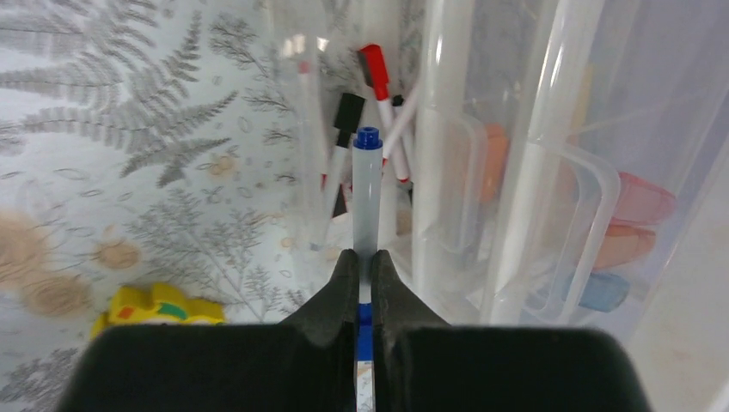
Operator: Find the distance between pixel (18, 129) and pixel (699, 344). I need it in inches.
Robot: 12
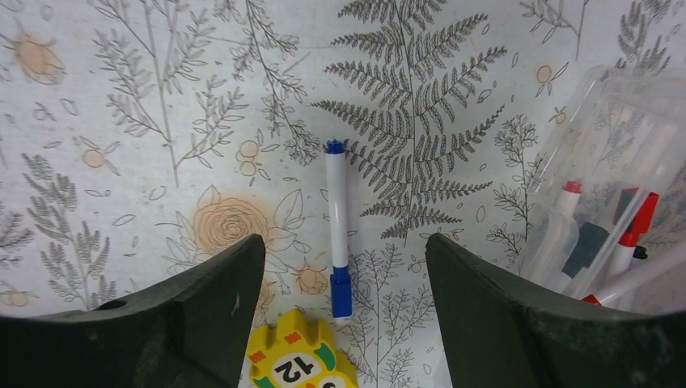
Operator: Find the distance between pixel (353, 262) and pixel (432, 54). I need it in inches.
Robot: 5
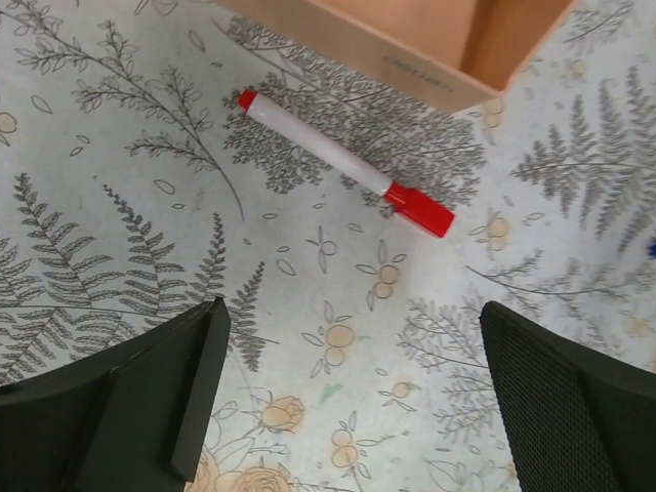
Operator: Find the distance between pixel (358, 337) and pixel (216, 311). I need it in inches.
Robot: 3
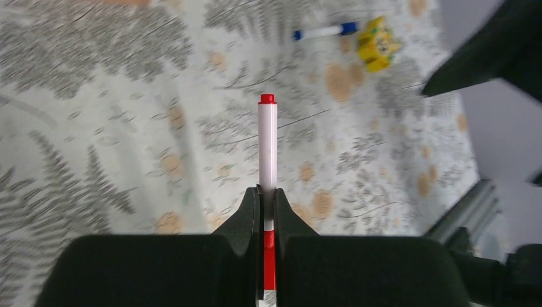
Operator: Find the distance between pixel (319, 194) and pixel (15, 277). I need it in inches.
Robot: 9
